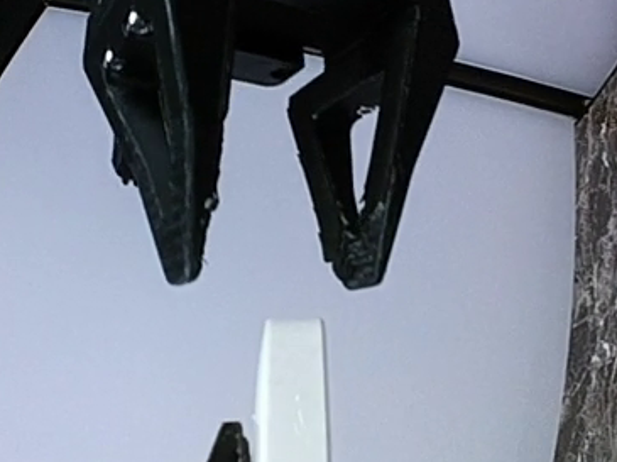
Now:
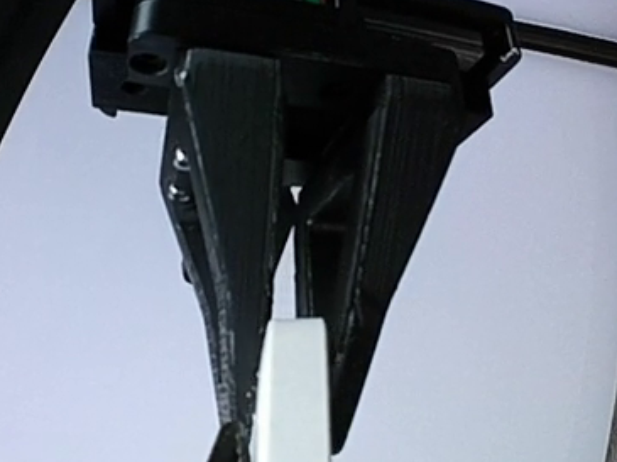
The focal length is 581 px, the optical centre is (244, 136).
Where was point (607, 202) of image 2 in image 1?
[553, 242]
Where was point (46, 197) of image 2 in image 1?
[0, 210]
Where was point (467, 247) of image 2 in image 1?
[415, 281]
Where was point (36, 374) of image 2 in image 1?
out of view
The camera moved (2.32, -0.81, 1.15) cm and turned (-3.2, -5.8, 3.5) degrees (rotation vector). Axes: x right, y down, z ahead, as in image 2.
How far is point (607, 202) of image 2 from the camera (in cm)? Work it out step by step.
Same point in image 1: (553, 242)
Lens distortion: too large to triangulate
Estimated depth ≈ 68.6 cm
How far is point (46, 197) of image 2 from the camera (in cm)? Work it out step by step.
Same point in image 1: (0, 210)
Lens distortion: too large to triangulate
Estimated depth ≈ 82.2 cm
